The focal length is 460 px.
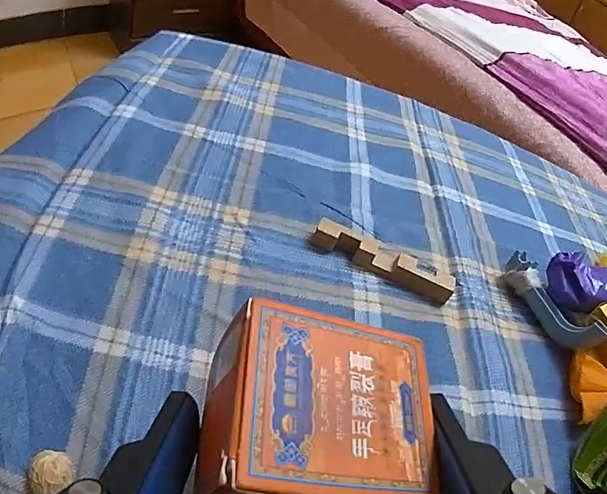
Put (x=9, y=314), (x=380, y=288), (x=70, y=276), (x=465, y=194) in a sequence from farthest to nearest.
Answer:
1. (x=465, y=194)
2. (x=380, y=288)
3. (x=70, y=276)
4. (x=9, y=314)

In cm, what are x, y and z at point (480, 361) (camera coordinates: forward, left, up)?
(20.3, -8.5, -5.4)

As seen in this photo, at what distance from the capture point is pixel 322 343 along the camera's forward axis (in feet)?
0.34

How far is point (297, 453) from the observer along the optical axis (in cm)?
8.3

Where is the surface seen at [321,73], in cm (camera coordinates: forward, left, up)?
(38.0, -1.5, 15.2)

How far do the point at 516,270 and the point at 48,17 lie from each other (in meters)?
1.87

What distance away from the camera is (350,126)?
1.072ft

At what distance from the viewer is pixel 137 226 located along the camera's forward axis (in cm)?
20.5

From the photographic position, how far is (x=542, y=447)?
0.18 metres

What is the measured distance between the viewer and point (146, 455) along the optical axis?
0.08 m

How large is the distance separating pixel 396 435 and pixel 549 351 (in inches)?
6.87

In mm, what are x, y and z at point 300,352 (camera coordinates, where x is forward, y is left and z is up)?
(99, 1, -23)

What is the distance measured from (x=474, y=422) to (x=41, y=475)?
0.17 metres

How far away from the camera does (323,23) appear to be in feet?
3.87

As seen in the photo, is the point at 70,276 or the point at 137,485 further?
the point at 70,276

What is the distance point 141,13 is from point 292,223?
1470mm

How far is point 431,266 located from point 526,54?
38.50 inches

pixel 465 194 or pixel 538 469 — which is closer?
pixel 538 469

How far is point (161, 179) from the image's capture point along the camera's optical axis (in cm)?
23.2

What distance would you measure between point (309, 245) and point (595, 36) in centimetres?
335.5

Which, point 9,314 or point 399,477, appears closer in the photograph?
point 399,477

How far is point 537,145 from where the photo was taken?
781 millimetres

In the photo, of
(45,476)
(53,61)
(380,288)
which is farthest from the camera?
(53,61)
